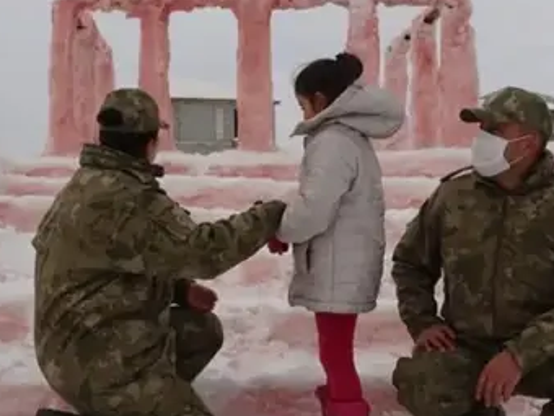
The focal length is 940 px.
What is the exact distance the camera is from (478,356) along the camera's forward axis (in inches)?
124

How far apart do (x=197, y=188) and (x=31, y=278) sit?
6.40 feet

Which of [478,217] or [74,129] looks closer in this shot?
[478,217]

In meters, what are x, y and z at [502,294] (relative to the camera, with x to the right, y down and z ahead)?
(0.76, 0.29, 3.14)

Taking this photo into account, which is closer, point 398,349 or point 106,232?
point 106,232

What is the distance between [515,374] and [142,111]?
4.82ft

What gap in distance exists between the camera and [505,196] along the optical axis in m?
3.17

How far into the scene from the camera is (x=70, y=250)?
3.04 meters

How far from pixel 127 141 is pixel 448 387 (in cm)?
134

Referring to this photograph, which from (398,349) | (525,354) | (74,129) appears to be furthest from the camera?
(74,129)

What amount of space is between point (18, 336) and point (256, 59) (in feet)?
24.9

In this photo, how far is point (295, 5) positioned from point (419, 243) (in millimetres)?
8643

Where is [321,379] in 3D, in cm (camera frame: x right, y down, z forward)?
(18, 70, 383)

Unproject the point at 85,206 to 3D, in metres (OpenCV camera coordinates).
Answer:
(-0.62, -0.01, 3.03)

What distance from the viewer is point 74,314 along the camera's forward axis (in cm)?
303

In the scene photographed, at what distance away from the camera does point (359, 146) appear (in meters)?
3.22

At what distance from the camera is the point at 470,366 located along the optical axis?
3109mm

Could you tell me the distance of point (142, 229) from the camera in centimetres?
300

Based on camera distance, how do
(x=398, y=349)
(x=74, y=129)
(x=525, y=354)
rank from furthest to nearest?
1. (x=74, y=129)
2. (x=398, y=349)
3. (x=525, y=354)

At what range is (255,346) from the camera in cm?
417

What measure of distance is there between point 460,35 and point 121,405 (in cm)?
944

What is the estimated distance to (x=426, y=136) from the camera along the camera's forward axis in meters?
12.4

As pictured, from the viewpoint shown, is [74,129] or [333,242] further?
[74,129]
